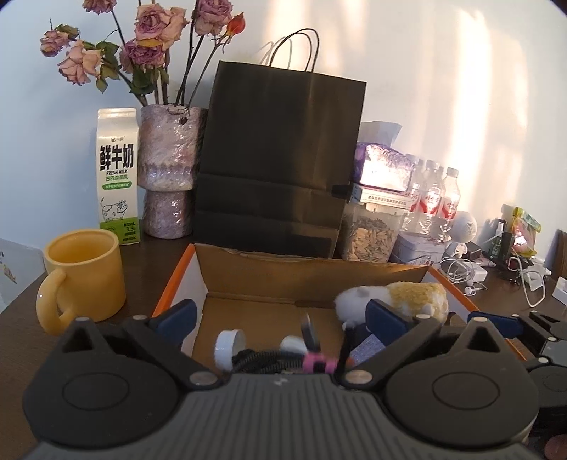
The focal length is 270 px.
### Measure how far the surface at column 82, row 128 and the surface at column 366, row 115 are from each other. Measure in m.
0.656 m.

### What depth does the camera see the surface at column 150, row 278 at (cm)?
33.5 cm.

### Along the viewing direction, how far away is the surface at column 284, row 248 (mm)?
470 mm.

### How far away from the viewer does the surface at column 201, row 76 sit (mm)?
420 mm.

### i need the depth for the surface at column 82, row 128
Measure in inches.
18.0 in.

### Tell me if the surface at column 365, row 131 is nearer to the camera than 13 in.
Nope.

